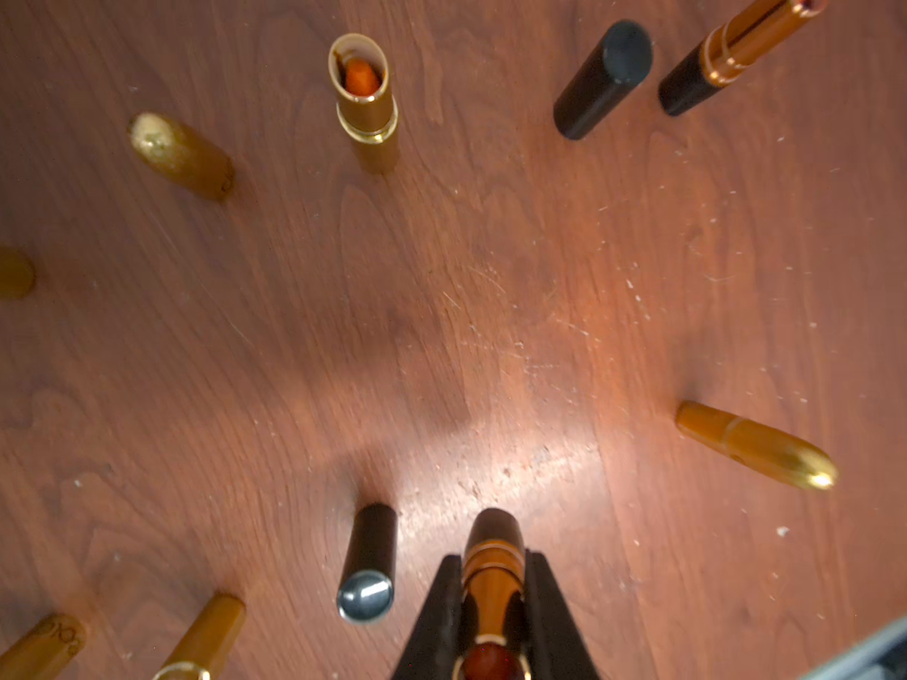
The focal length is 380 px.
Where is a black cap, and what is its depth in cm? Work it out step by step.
Position in the image: (615, 67)
Edge pixels: (582, 66), (624, 96)
Size in the image = √((624 − 582)² + (96 − 66)²) = 52 px
Physical size ≈ 2.0 cm
Depth = focal length × physical size ÷ size in the image = 380 × 2.0 ÷ 52 = 14.6 cm
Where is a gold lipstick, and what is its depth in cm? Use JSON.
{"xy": [763, 34], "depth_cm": 14.1}
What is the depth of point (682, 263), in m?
0.200
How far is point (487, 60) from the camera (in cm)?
16.8
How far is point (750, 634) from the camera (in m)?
0.241
